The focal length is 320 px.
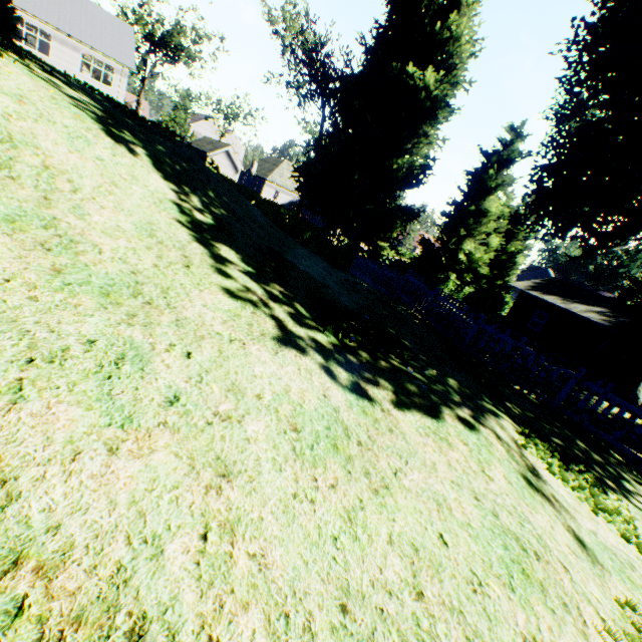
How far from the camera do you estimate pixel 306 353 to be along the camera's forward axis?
3135 mm

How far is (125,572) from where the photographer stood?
1.08m

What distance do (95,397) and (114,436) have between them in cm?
24

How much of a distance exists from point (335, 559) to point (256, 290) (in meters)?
2.88

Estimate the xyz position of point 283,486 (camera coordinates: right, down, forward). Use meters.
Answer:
(-0.20, 0.87, 1.70)

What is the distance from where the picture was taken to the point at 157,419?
1.64 metres

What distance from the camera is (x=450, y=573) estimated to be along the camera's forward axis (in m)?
1.78

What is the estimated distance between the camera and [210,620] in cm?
108

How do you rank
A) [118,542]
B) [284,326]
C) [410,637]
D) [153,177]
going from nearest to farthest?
[118,542] → [410,637] → [284,326] → [153,177]

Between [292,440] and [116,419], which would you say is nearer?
[116,419]

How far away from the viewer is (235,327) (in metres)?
2.81

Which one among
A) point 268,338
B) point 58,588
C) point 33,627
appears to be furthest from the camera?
point 268,338

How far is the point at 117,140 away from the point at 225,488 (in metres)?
5.69

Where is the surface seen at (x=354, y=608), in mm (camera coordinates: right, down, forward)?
(143, 1226, 1369)

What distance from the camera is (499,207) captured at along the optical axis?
29391mm

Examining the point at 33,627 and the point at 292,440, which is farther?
the point at 292,440

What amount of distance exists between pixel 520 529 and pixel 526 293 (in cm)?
3033

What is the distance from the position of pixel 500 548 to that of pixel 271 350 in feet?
7.04

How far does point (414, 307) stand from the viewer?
39.9ft

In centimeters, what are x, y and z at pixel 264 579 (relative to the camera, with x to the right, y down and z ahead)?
(-22, 102, 127)

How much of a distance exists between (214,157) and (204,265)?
5147 cm

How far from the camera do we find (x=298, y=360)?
2904mm

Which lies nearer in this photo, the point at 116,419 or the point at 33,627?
the point at 33,627
